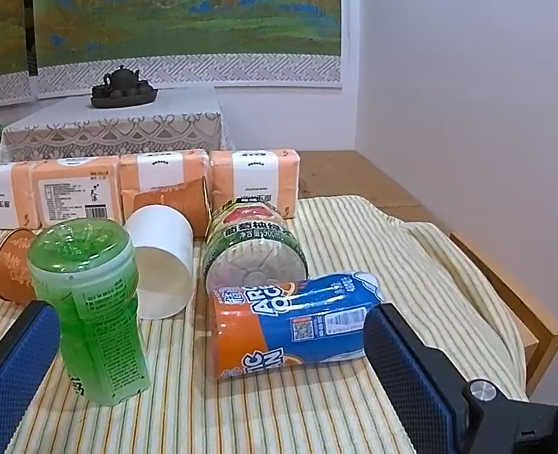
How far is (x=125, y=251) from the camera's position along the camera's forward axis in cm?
21.0

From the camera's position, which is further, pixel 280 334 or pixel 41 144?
pixel 41 144

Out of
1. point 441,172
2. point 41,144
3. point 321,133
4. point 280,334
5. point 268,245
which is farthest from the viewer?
point 321,133

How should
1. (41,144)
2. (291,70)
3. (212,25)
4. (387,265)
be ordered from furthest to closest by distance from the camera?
(291,70)
(212,25)
(41,144)
(387,265)

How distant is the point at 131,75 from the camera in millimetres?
1256

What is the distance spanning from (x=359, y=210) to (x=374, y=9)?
139.8cm

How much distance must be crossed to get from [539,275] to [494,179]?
12.02 inches

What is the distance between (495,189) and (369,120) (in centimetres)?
88.8

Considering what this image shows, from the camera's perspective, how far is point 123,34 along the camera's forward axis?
59.77 inches

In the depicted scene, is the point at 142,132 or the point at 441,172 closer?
the point at 142,132

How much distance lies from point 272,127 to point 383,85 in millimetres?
583

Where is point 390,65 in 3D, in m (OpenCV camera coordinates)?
(0.485, -0.653, 1.494)

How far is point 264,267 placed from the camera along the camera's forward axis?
0.998 ft

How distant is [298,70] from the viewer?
1.760 meters

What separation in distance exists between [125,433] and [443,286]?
1.100ft

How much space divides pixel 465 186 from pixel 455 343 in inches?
37.28

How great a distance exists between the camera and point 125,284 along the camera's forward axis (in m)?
0.211

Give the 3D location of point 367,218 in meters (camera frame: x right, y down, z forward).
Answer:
(0.119, -0.011, 0.518)

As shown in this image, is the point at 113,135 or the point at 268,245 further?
the point at 113,135

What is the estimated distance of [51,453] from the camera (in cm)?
18.8

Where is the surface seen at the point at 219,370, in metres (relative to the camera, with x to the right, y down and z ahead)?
(-0.036, 0.096, 0.247)

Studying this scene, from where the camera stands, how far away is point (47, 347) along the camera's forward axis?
0.300ft

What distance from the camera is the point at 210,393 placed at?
0.849ft
